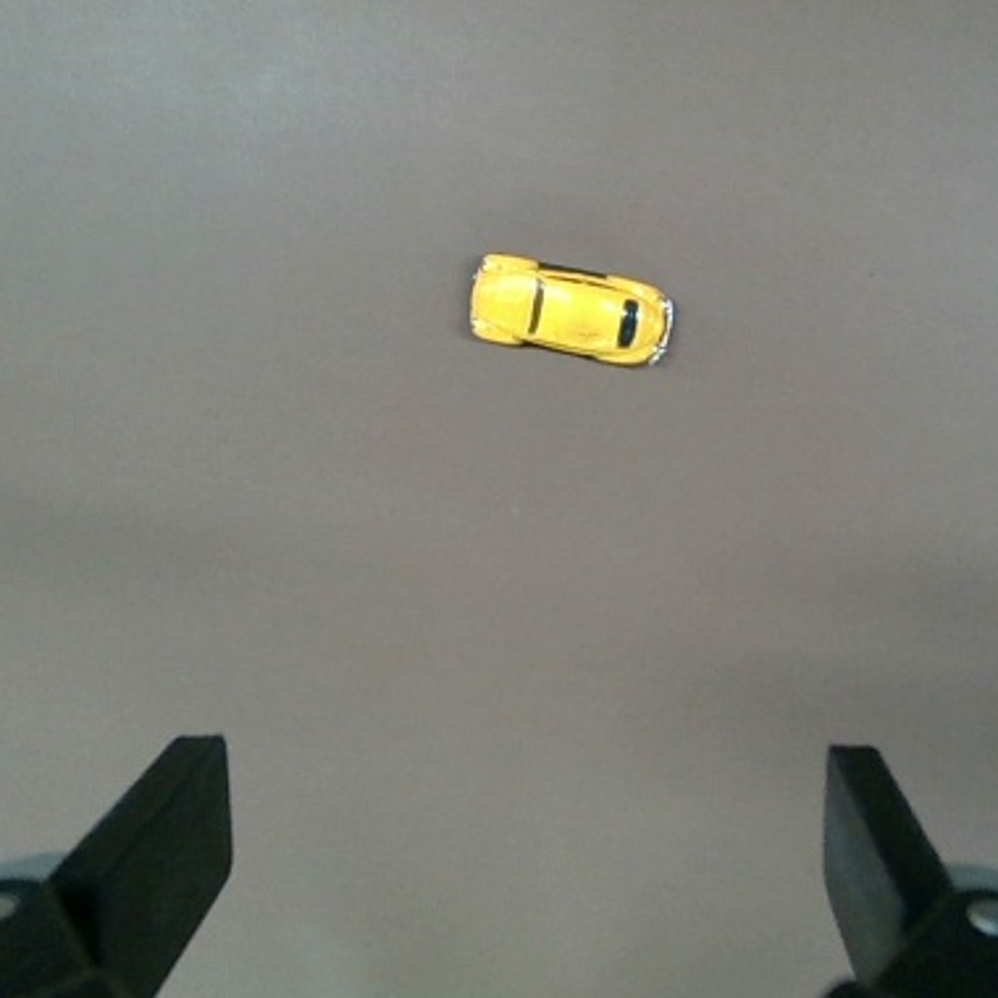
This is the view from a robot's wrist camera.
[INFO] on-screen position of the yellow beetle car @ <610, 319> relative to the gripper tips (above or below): above
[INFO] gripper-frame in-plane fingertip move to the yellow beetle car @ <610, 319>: right by 18 mm / up by 56 mm
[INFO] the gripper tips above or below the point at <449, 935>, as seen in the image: above
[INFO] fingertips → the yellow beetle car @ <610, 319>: 385 mm
